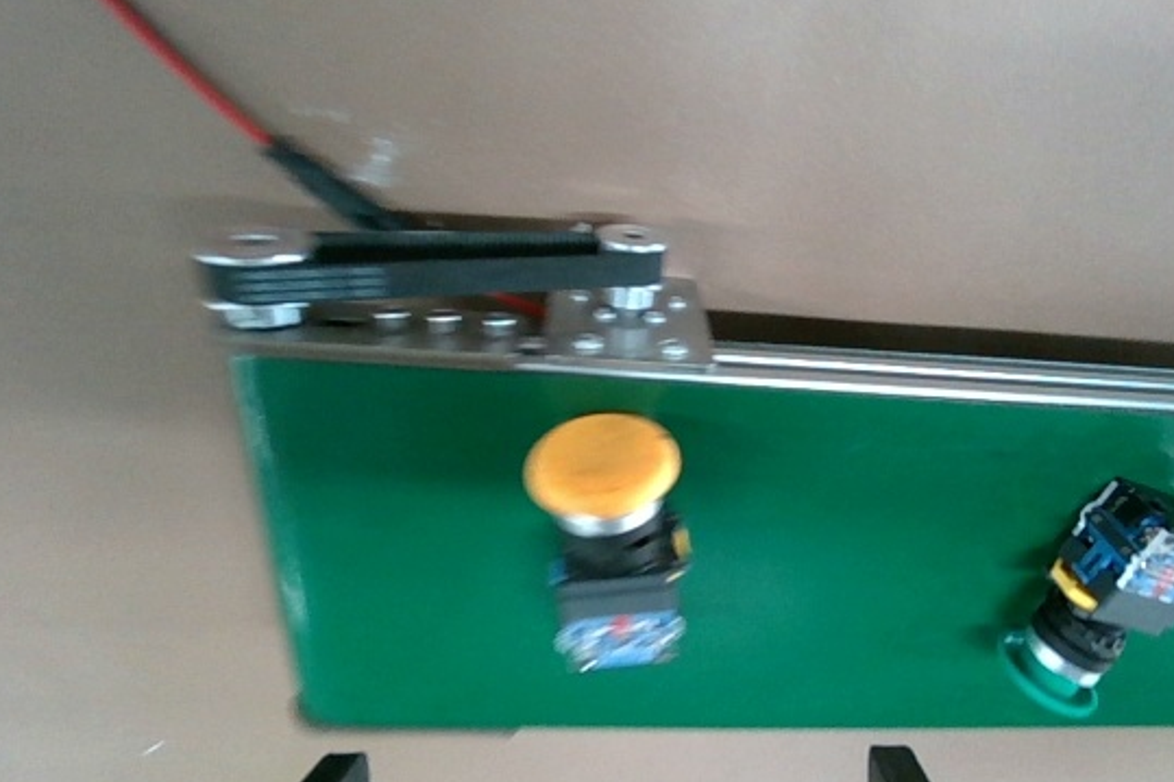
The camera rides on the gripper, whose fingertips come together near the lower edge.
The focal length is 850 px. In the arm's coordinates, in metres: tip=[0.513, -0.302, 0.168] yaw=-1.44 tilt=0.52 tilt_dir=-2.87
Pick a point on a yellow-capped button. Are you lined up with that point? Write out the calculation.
Yellow-capped button: at (610, 541)
Spot straight below the gripper: (612, 505)
Offset right in the image ≈ -0.001 m
Offset up in the image ≈ -0.017 m
Image right, in the arm's axes = (cos(yaw), sin(yaw)) = (cos(-1.44), sin(-1.44)) = (0.130, -0.991)
Image up, in the arm's axes = (-sin(yaw), cos(yaw)) = (0.991, 0.130)
Move = offset right * image right + offset up * image up = -0.001 * (0.130, -0.991) + (-0.017) * (0.991, 0.130) = (-0.017, -0.001) m
Target = tip + move = (0.513, -0.302) + (-0.017, -0.001) = (0.496, -0.303) m
Length of the move = sqrt((-0.017)^2 + (-0.001)^2) = 0.017 m
Lined up (within 0.02 m)? 0.017 < 0.02, so yes
